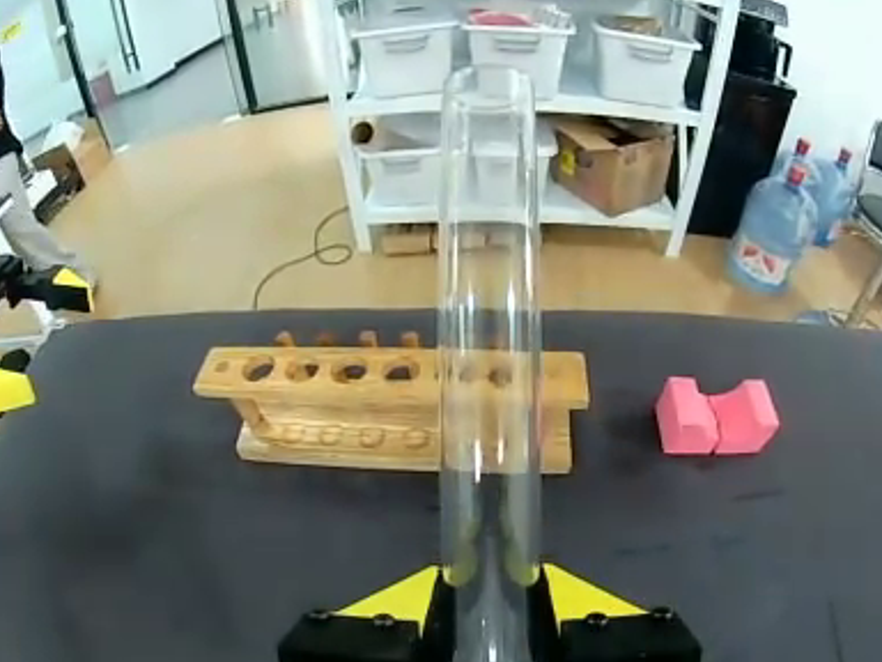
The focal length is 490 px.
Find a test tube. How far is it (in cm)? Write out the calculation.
Location: (492, 187)
Opposite edges: (442, 456), (538, 456)
Apparent span = 538 - 442 = 96 px
Real span: about 1.9 cm
Distance = focal length * real span / apparent span = 490 * 1.9 / 96 = 9.7 cm
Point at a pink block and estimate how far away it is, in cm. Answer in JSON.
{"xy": [685, 417], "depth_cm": 31.3}
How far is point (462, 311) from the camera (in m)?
0.096
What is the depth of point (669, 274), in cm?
162.8
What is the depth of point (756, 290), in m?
1.593
